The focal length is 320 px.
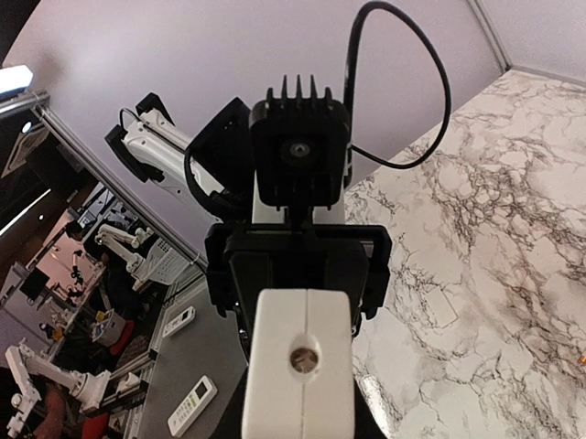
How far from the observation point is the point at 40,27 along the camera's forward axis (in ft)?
1.782

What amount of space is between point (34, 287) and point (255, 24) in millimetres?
3447

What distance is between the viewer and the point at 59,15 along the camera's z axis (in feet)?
1.758

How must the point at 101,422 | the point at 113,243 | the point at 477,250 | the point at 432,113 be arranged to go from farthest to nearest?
the point at 101,422 > the point at 113,243 > the point at 432,113 > the point at 477,250

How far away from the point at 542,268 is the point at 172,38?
79.5cm

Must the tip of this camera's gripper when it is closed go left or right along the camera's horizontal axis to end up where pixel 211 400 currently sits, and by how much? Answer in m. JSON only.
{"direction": "left", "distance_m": 0.142}

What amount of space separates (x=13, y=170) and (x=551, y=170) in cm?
559.4

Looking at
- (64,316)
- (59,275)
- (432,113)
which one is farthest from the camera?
(59,275)

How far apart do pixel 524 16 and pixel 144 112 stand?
2.494ft

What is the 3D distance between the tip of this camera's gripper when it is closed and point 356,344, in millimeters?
357

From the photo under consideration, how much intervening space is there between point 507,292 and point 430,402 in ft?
0.513

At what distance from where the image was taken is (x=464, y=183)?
475 millimetres

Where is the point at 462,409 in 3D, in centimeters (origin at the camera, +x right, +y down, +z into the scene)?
(18.3, 19.8, 24.9)

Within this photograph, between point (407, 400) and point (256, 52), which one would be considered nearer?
point (407, 400)

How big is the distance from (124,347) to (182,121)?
83.00 inches

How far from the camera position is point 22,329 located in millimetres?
2401

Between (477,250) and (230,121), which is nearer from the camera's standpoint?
(230,121)

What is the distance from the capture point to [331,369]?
5.3 centimetres

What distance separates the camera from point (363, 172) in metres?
0.748

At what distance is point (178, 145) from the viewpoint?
338mm

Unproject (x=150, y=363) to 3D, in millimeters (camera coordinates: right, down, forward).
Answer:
(-386, 417, 779)

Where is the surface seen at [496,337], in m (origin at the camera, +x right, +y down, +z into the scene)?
(0.233, 0.133, 0.277)

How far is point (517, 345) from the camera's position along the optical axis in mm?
252

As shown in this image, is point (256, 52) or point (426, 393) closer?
point (426, 393)

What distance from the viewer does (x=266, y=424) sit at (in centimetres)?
4.7

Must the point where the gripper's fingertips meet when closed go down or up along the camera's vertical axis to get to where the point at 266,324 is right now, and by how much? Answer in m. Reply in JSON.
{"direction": "up", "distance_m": 0.031}

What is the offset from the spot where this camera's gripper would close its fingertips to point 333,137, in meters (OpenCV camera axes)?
(0.015, -0.080, 0.019)
